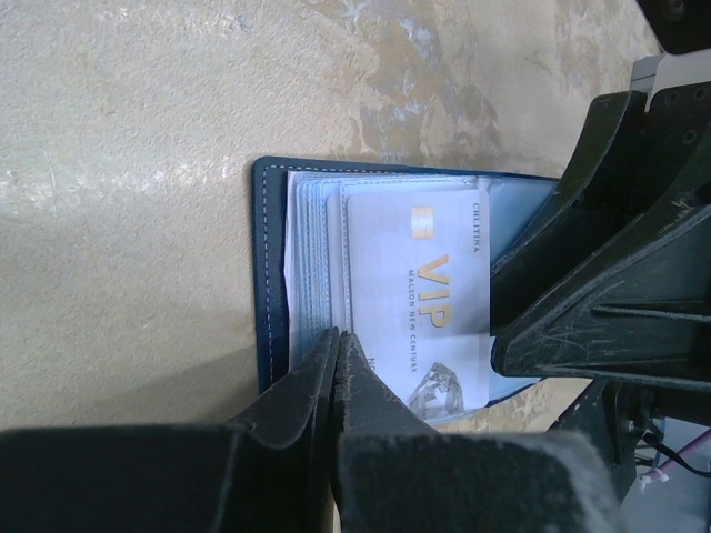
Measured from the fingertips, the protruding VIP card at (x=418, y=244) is 4.4 centimeters away.
